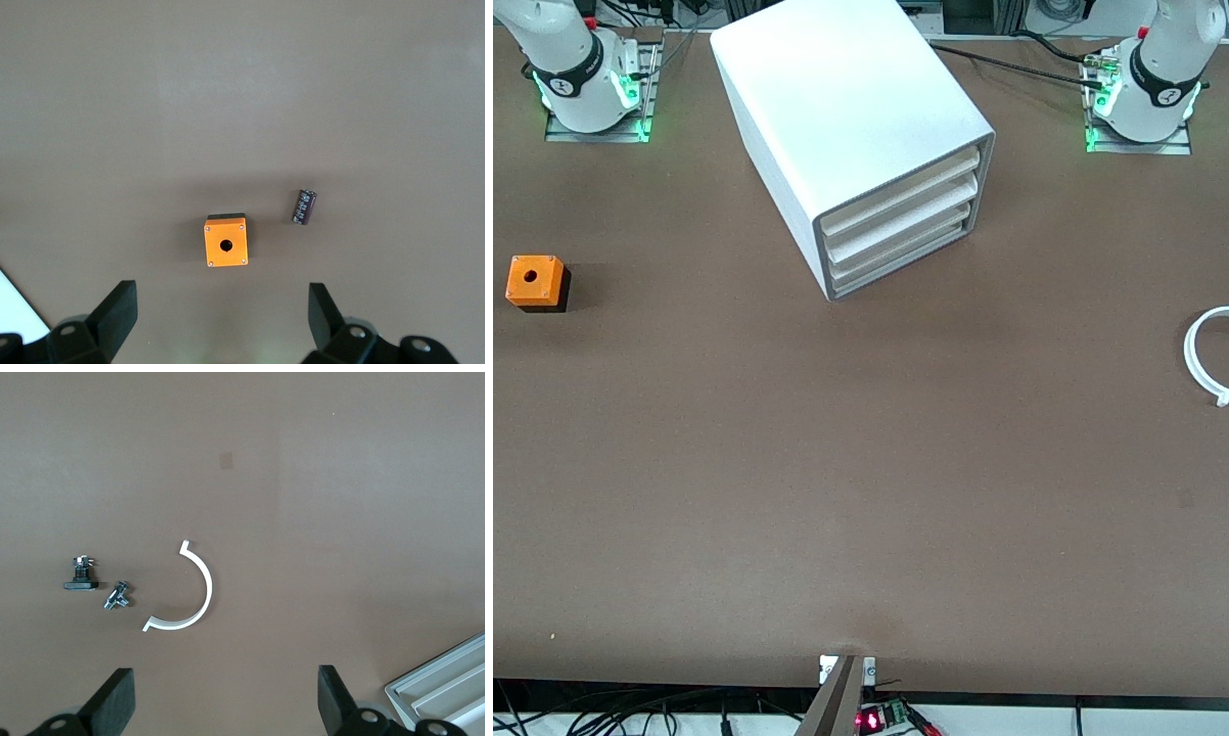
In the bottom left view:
> How long would a straight line from the cabinet @ (x=463, y=685) to the spot at (x=299, y=612) be? (in m) No need to be exact.
0.32 metres
> Estimate depth: the cabinet @ (x=463, y=685). (in m) No need to be exact.
Estimated at 0.56 metres.
> What's the distance to the spot at (x=272, y=606) from the camera position? (in m) No need to be exact.
The depth is 0.62 metres.
> So how far is the spot at (x=77, y=659) from the spot at (x=321, y=395)? (in m) No need to be exact.
I'd say 0.70 metres.
> How far away from the viewer does the spot at (x=453, y=559) sit? (in m) No need to be exact.
Close to 0.61 metres.
